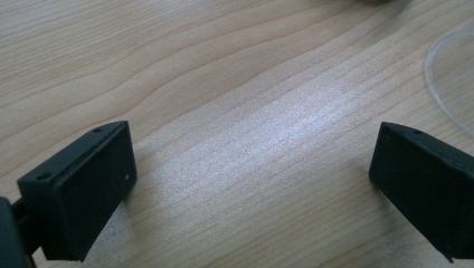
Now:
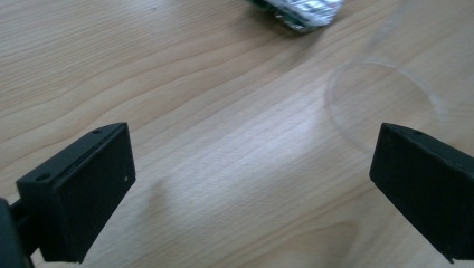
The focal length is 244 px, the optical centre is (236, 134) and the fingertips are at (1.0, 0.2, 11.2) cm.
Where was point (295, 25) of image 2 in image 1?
out of view
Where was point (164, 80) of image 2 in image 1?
[227, 51]
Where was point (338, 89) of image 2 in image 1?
[439, 67]
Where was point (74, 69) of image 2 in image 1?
[124, 36]
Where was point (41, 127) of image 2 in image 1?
[91, 101]
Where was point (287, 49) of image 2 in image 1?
[370, 18]
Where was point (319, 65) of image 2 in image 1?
[412, 37]
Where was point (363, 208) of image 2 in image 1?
out of view
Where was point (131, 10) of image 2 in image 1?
out of view
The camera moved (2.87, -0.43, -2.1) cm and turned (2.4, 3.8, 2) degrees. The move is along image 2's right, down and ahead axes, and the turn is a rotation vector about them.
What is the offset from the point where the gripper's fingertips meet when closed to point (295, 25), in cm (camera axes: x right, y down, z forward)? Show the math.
In image 1: out of view, so can't triangulate
Depth ≈ 15.9 cm
Right of the camera = (x - centre x) * depth / focal length = (295 - 236) * 15.9 / 244 = 3.8 cm
Down from the camera = (y - centre y) * depth / focal length = (25 - 134) * 15.9 / 244 = -7.1 cm
From the fingertips = (right, down, depth) - fingertips = (3.8, -7.1, 15.9) - (1.0, 0.2, 11.2) = (2.8, -7.3, 4.7) cm
Is that point where the fingertips would close? no
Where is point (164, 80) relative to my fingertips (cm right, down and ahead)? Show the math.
In image 1: (227, 51)
Lens distortion: small
Without the rotation = (227, 51) rotated by (-2.4, -3.8, -2) degrees = (208, 63)
Parallax in x = 208 - 164 = 44 px
Pixels from centre = 208 - 236 = -28 px
Depth = (focal length * move right - pixels from centre * move ahead) / parallax = (244 * 2.87 - (-28) * (-2.1)) / 44 = (700.28 - 58.8) / 44 = 641.48 / 44 = 14.6 cm
Right of the camera = (x - centre x) * depth / focal length = (164 - 236) * 14.6 / 244 = -4.3 cm
Down from the camera = (y - centre y) * depth / focal length = (80 - 134) * 14.6 / 244 = -3.2 cm
From the fingertips = (right, down, depth) - fingertips = (-4.3, -3.2, 14.6) - (1.0, 0.2, 11.2) = (-5.3, -3.4, 3.4) cm
Is that point where the fingertips would close? no
